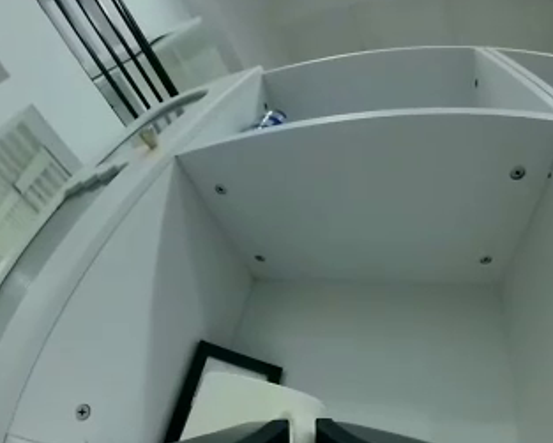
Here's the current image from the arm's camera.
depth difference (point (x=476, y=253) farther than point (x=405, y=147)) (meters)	0.044
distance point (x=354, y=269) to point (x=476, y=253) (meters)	0.161
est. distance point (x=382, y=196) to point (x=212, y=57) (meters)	3.485
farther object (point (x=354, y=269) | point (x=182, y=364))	point (x=354, y=269)
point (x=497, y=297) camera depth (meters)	0.276
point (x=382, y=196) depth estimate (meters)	0.270
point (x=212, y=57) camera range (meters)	3.052
